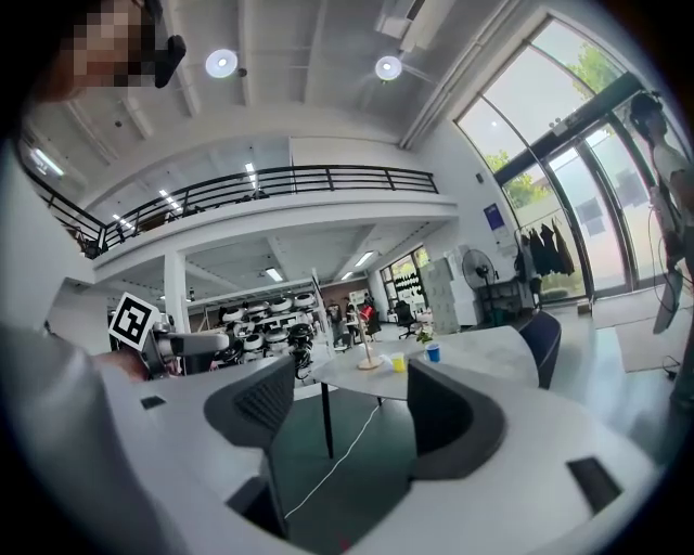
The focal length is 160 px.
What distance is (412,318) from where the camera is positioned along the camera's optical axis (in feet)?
14.799

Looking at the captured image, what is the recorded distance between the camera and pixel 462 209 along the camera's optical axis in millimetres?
3069

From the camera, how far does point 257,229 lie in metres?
2.053

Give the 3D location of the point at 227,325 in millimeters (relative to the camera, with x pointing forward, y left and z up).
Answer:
(1789, 1614, -609)

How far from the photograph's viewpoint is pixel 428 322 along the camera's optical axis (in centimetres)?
458.3

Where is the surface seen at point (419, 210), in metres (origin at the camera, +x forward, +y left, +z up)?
(2.875, -1.318, 1.321)

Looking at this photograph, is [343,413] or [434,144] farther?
[434,144]

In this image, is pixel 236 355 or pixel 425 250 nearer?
pixel 236 355

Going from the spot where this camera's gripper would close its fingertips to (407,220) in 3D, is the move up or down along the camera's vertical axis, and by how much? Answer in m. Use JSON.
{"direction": "up", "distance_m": 1.188}

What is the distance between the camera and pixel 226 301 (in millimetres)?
2283

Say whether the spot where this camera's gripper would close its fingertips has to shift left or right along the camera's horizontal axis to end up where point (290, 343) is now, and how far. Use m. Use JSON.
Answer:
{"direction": "left", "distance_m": 0.807}

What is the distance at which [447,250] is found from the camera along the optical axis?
12.298ft

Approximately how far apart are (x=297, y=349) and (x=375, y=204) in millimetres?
2560

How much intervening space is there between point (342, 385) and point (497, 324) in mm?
2919

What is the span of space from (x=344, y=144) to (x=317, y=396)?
505.6cm

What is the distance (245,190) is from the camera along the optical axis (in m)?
2.334

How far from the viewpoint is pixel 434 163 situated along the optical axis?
3374mm

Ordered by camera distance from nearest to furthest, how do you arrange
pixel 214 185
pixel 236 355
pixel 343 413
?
pixel 343 413 → pixel 236 355 → pixel 214 185

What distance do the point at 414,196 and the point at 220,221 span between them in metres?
3.320

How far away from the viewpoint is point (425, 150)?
3466 mm

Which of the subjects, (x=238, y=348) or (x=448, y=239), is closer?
(x=238, y=348)

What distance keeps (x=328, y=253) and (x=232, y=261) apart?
2.425 metres

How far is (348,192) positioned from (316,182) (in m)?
0.710

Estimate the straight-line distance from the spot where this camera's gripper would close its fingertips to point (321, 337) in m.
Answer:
2.355

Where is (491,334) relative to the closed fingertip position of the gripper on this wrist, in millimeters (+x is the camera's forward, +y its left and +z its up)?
(627, -813, -263)

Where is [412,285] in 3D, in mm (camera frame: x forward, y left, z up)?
(5540, -2183, -228)

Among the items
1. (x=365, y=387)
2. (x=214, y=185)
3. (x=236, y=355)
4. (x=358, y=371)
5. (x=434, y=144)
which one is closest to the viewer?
(x=365, y=387)
